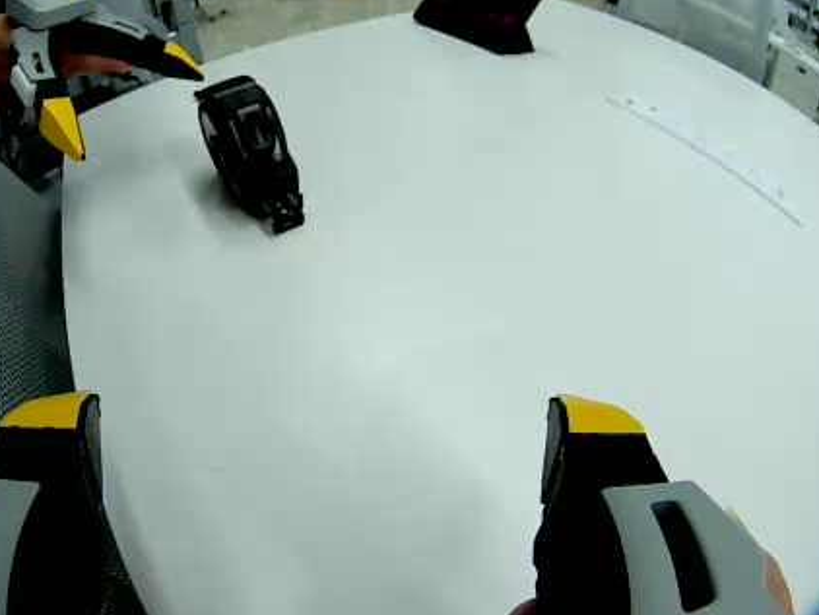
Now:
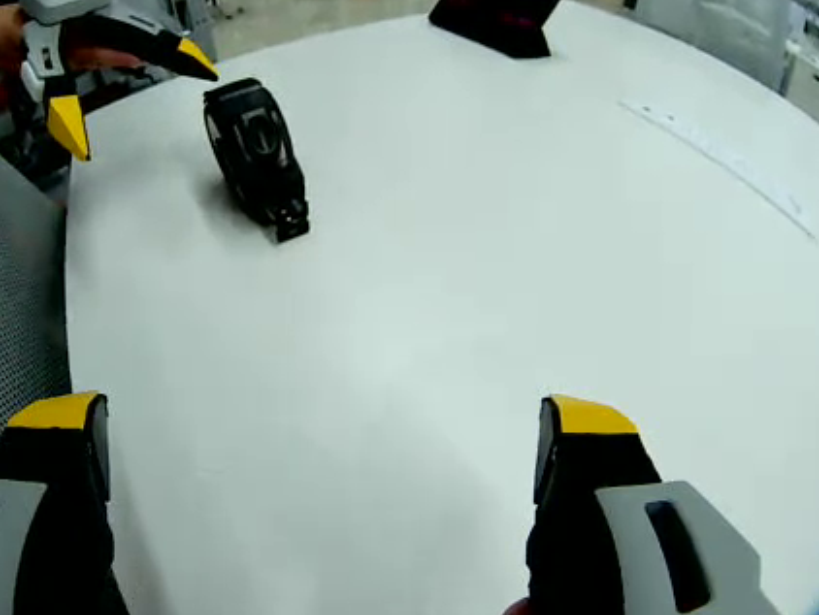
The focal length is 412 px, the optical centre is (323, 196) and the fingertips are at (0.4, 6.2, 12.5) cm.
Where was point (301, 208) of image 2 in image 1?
[296, 202]
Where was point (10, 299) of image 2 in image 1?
[6, 300]
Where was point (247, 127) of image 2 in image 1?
[243, 122]
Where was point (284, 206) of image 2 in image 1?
[279, 200]
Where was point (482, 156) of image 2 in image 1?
[472, 149]
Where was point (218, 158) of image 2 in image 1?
[212, 154]
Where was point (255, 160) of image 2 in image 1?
[250, 155]
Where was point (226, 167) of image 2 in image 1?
[220, 164]
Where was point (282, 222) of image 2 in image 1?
[278, 214]
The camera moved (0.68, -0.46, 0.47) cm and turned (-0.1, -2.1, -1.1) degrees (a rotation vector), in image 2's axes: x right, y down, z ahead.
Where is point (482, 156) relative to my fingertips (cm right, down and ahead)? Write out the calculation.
In image 1: (472, 149)
Lens distortion: small
With the camera's turn undone = (472, 149) rotated by (0.1, 2.1, 1.1) degrees = (490, 151)
Disparity in x = 490 − 482 = 8 px, too small to triangulate
Depth by eye ≈ 32.7 cm
Right of the camera ≈ 13.4 cm
Down from the camera ≈ -3.4 cm
Offset = (right, down, depth) − fingertips = (13.4, -3.4, 32.7) − (0.4, 6.2, 12.5) = (13.0, -9.6, 20.2) cm
Would the fingertips close on that exact spot? no
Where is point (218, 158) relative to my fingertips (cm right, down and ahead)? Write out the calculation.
In image 1: (212, 154)
Lens distortion: small
With the camera's turn undone = (212, 154) rotated by (0.1, 2.1, 1.1) degrees = (229, 152)
Disparity in x = 229 − 218 = 11 px
Pixels from centre = 229 − 323 = -94 px
Depth = (focal length × move right − pixels from centre × move ahead) / disparity = (412 × 0.68 − (-94) × 0.47) / 11 = (280.16 − (-44.18)) / 11 = 324.34 / 11 = 29.5 cm
Right of the camera ≈ -7.7 cm
Down from the camera ≈ -2.8 cm
Offset = (right, down, depth) − fingertips = (-7.7, -2.8, 29.5) − (0.4, 6.2, 12.5) = (-8.1, -9.0, 17.0) cm
Would the fingertips close on that exact spot? no
